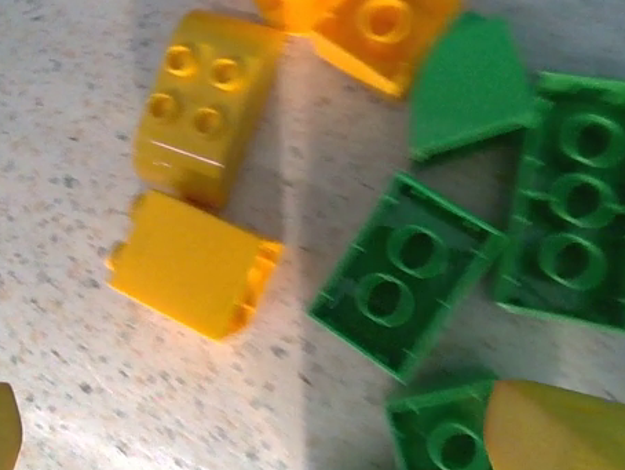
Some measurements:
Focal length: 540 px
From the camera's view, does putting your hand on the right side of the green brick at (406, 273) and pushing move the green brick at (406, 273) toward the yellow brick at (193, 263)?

yes

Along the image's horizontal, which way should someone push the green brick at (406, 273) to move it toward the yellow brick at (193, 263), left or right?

left

